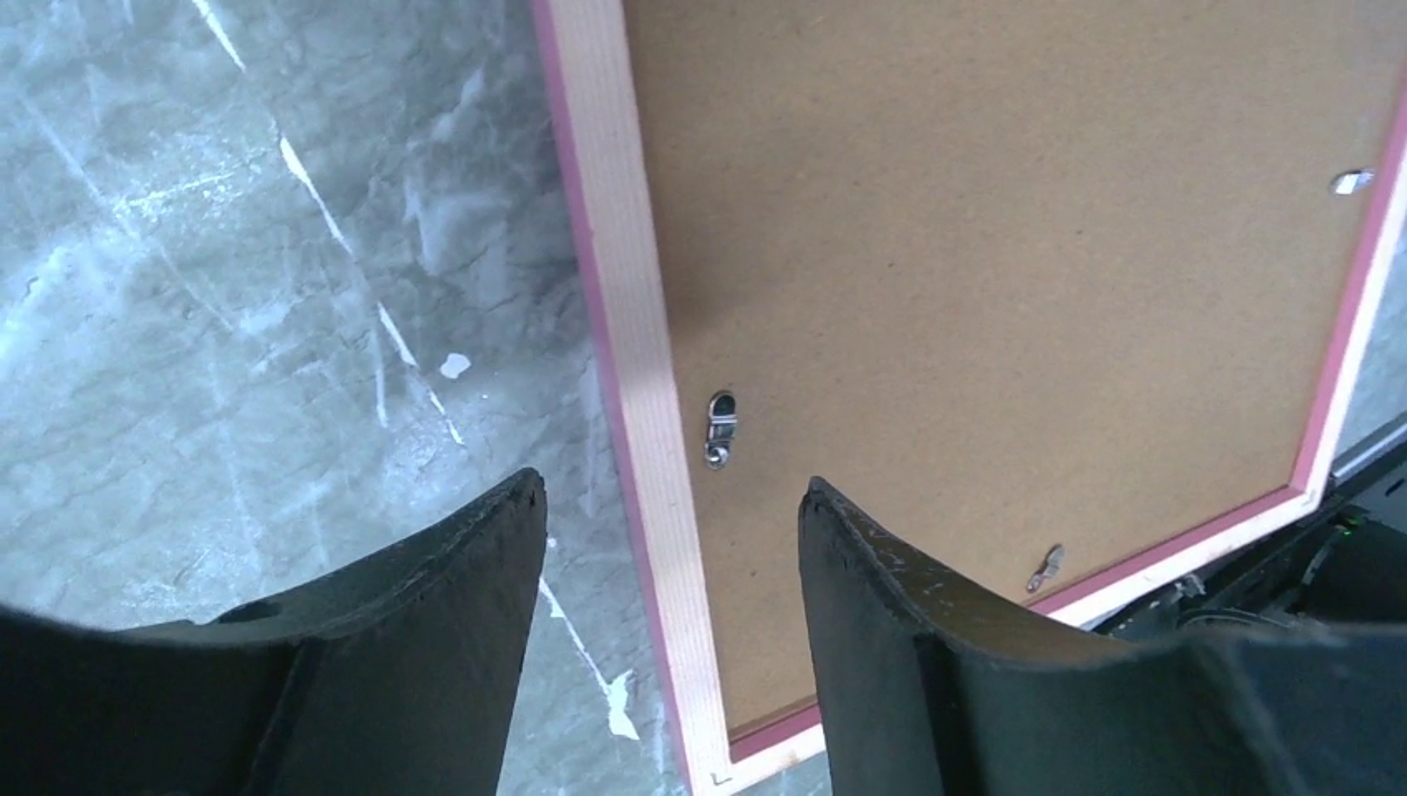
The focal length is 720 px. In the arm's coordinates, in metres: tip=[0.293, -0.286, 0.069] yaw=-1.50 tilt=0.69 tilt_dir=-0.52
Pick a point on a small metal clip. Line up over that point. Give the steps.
Small metal clip: at (720, 405)
Spot straight below the gripper: (608, 419)
Error right in the image ≈ 0.034 m
Error up in the image ≈ -0.001 m
Image right, in the arm's axes = (cos(yaw), sin(yaw)) = (cos(-1.50), sin(-1.50)) = (0.071, -0.997)
Image up, in the arm's axes = (-sin(yaw), cos(yaw)) = (0.997, 0.071)
Move = error right · image right + error up · image up = 0.034 · (0.071, -0.997) + (-0.001) · (0.997, 0.071) = (0.001, -0.034) m
Goal = tip + move = (0.293, -0.286) + (0.001, -0.034) = (0.294, -0.320) m
Length of the move = √(0.001² + (-0.034)²) = 0.034 m
Lined up to begin with (within 0.02 m)? 0.034 ≥ 0.02, so no
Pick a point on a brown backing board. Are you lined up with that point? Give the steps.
Brown backing board: at (1004, 228)
Spot straight below the gripper: (608, 419)
Error right in the image ≈ 0.129 m
Error up in the image ≈ 0.045 m
Image right, in the arm's axes = (cos(yaw), sin(yaw)) = (cos(-1.50), sin(-1.50)) = (0.071, -0.997)
Image up, in the arm's axes = (-sin(yaw), cos(yaw)) = (0.997, 0.071)
Move = error right · image right + error up · image up = 0.129 · (0.071, -0.997) + 0.045 · (0.997, 0.071) = (0.054, -0.125) m
Goal = tip + move = (0.293, -0.286) + (0.054, -0.125) = (0.347, -0.411) m
Length of the move = √(0.054² + (-0.125)²) = 0.136 m
Lined up (within 0.02 m)? 0.136 ≥ 0.02, so no
